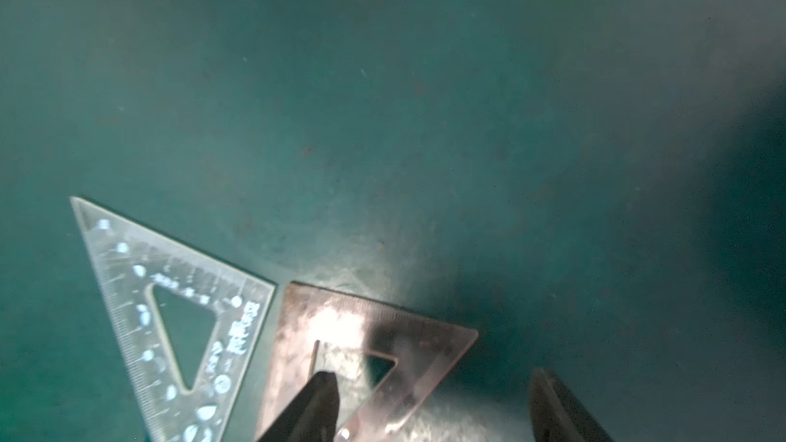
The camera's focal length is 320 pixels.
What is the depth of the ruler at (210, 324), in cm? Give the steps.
Physical size ≈ 6.5 cm
Endpoints: (121, 354), (269, 305)
Apparent size = √((269 − 121)² + (354 − 305)²) = 156 px
Depth = focal length × physical size / apparent size = 320 × 6.5 / 156 = 13.3 cm
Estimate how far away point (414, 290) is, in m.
0.12
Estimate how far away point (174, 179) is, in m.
0.13
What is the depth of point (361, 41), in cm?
12.7
